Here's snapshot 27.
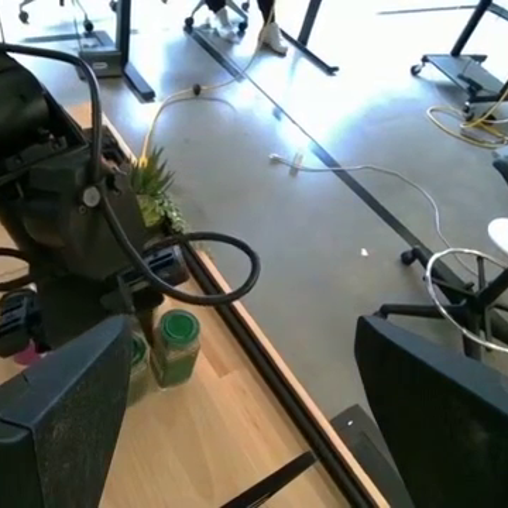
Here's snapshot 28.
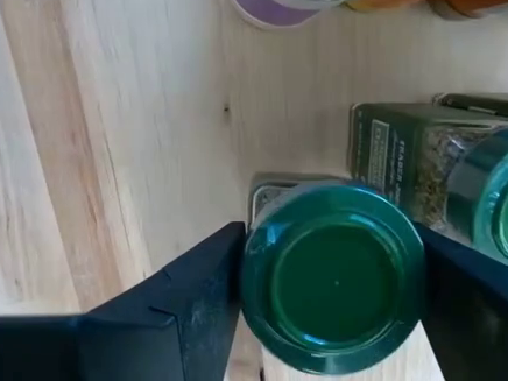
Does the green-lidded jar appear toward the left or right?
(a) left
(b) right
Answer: b
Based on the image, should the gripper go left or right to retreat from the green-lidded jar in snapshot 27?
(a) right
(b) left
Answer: a
